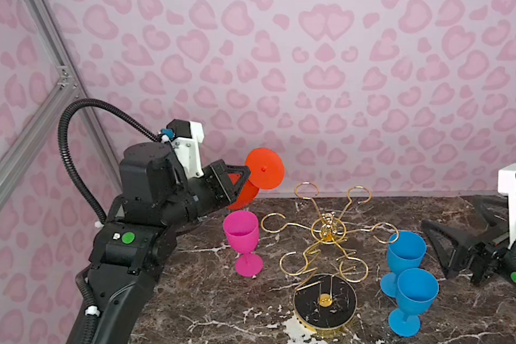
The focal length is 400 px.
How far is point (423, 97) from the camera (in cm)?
102.2
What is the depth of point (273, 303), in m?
0.998
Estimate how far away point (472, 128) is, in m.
1.103
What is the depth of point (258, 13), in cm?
87.3
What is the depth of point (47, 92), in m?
0.885
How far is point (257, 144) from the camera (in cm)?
112.9
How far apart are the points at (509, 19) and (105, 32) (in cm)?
88.9
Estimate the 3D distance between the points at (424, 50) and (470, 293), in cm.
59.8
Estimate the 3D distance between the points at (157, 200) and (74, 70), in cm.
63.6
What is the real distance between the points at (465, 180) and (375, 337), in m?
0.596
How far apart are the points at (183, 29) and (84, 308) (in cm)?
69.7
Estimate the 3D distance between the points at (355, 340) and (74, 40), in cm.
93.4
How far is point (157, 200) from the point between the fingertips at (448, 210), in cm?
38.3
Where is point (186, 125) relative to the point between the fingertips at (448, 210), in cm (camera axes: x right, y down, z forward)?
-37.1, -13.1, 6.7
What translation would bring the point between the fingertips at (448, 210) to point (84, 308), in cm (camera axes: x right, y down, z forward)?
-43.6, 11.3, -9.7
